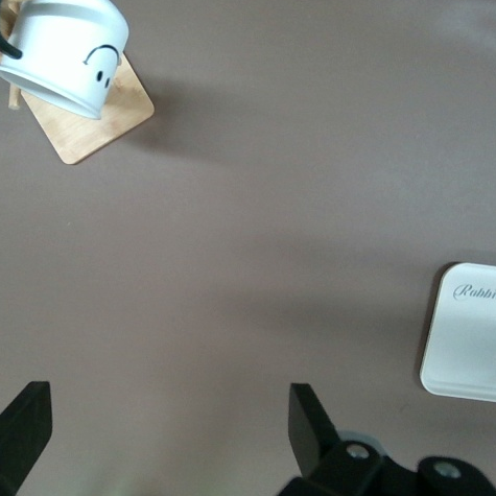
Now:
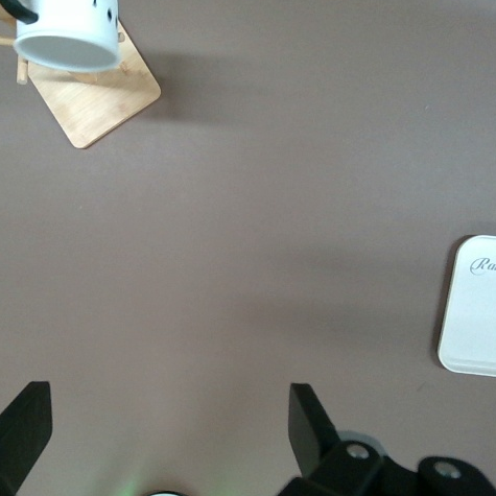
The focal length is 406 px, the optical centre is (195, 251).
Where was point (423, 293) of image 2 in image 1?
[408, 317]
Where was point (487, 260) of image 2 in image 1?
[469, 287]
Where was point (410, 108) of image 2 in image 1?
[401, 136]
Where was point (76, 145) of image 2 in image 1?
[66, 161]
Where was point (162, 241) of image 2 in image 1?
[151, 260]
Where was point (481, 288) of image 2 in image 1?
[464, 314]
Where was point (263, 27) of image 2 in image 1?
[259, 49]
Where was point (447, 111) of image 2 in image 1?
[436, 140]
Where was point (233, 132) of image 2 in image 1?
[226, 153]
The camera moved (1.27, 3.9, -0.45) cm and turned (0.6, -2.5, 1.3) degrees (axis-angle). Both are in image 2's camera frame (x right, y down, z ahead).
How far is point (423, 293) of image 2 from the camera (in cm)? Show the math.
Match in image 1: (408, 317)
Lens distortion: small
With the camera's turn undone = (408, 317) rotated by (-0.6, 2.5, -1.3) degrees = (433, 318)
Shift in y = 318 - 293 = 25 px
Pixels from centre = 318 - 251 = 67 px
Depth = (focal length * move down - pixels from centre * move ahead) / shift = (406 * 3.9 - 67 * (-0.45)) / 25 = (1583.4 - (-30.15)) / 25 = 1613.55 / 25 = 64.5 cm
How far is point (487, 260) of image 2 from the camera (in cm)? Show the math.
Match in image 1: (469, 287)
Lens distortion: small
With the camera's turn undone = (469, 287) rotated by (-0.6, 2.5, -1.3) degrees = (497, 286)
Shift in y = 286 - 260 = 26 px
Pixels from centre = 286 - 251 = 35 px
Depth = (focal length * move down - pixels from centre * move ahead) / shift = (406 * 3.9 - 35 * (-0.45)) / 26 = (1583.4 - (-15.75)) / 26 = 1599.15 / 26 = 61.5 cm
